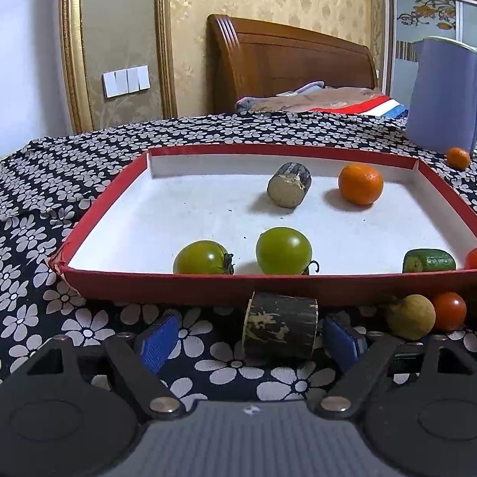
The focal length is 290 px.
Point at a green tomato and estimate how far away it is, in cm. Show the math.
Pixel: (283, 250)
Endpoints: (256, 250), (311, 250)
Size in pixels = 311 - 256 = 55 px
Real size: about 3.5 cm
Depth = focal length * real size / size in pixels = 290 * 3.5 / 55 = 18.5 cm
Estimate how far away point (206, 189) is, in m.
0.289
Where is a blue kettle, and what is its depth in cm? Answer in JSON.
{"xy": [445, 106], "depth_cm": 40.4}
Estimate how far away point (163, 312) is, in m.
0.172
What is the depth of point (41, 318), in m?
0.158
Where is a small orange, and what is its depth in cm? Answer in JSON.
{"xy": [361, 183], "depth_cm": 25.0}
